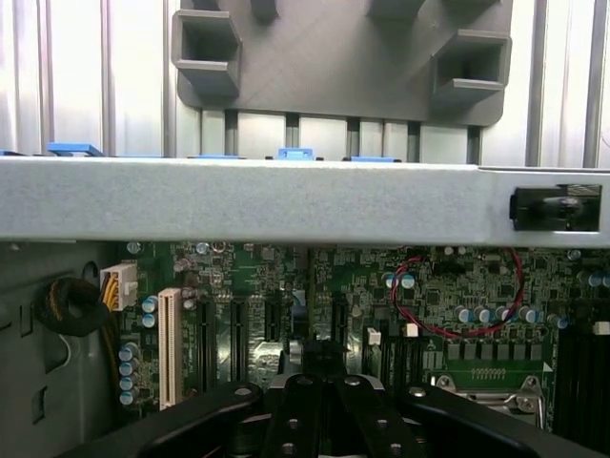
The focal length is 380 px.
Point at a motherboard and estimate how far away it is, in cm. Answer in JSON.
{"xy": [251, 296], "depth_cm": 23.1}
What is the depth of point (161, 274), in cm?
22.9
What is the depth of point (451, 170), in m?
0.08
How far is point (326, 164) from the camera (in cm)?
7.7
